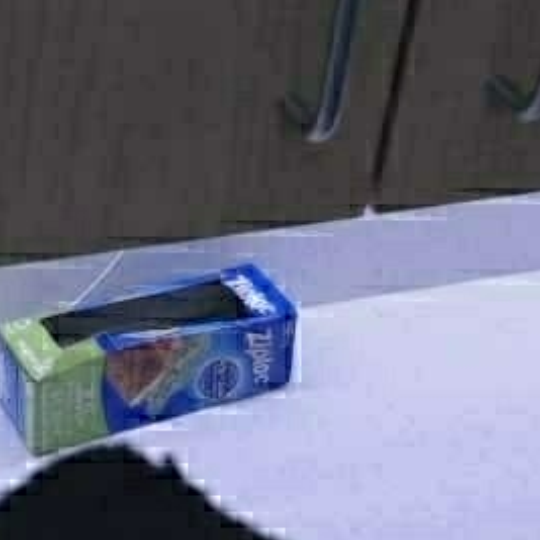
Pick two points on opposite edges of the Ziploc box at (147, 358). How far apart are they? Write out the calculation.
True span ~ 7.4 cm
Opposite edges: (130, 294), (164, 417)
Span in pixels = sqrt((164 - 130)**2 + (417 - 294)**2) = 128 px
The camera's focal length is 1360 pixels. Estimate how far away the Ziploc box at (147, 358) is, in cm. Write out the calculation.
Depth = focal length * true span / span in pixels = 1360 * 7.4 / 128 = 78.6 cm
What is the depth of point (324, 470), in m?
0.789
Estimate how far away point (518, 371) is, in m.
0.866
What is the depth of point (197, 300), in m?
0.784
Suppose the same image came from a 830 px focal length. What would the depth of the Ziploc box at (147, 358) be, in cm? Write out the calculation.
Depth = focal length * true span / span in pixels = 830 * 7.4 / 128 = 48.0 cm
